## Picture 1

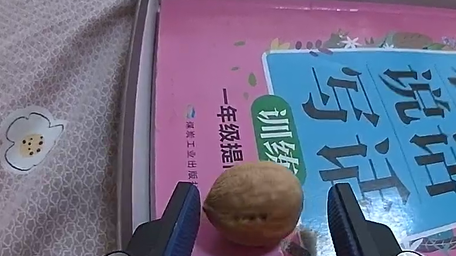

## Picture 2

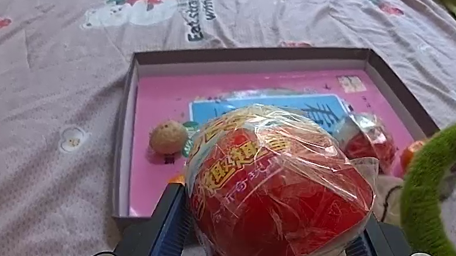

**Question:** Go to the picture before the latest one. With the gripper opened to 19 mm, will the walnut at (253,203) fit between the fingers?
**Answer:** No

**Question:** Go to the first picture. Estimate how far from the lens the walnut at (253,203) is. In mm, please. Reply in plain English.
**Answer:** I'd say 115 mm.

